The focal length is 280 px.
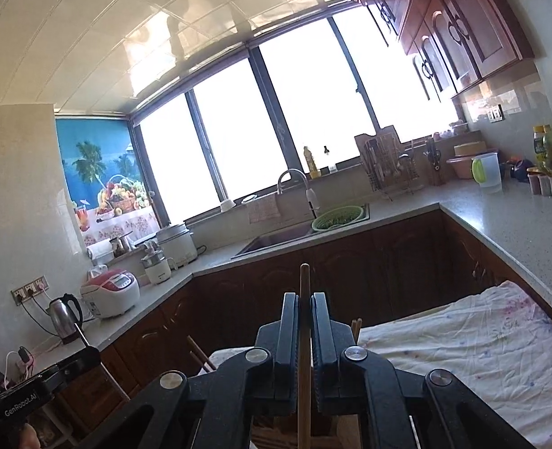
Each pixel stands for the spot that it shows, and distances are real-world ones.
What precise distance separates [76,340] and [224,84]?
81.85 inches

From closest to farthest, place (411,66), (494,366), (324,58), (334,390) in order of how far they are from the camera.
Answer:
(334,390), (494,366), (411,66), (324,58)

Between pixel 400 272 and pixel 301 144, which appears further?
pixel 301 144

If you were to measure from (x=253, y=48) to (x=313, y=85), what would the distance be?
1.965 ft

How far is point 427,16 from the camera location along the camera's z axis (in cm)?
86.4

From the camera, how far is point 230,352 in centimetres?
67.6

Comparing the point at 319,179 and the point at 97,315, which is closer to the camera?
the point at 97,315

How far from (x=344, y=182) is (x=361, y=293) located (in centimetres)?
74.9

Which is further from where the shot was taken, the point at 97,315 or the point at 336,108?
the point at 336,108

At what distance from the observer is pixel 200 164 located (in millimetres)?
2275

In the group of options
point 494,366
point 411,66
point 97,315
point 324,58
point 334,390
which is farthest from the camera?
point 324,58

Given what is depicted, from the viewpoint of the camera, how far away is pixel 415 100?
1654mm

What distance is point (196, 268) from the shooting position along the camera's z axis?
66.98 inches

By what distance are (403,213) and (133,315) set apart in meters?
1.381

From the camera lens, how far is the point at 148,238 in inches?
88.62

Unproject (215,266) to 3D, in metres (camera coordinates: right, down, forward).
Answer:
(-0.353, 0.241, 1.582)

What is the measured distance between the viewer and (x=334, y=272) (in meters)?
1.358

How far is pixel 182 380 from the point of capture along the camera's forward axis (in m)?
0.066

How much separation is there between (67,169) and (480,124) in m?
2.860

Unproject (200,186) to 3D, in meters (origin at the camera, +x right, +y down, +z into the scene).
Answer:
(-0.651, -0.323, 2.325)

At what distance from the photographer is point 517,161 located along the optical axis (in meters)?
0.949

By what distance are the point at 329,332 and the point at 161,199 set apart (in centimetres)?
262.1

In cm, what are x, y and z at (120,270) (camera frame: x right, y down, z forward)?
(-84.9, 24.3, 132.0)
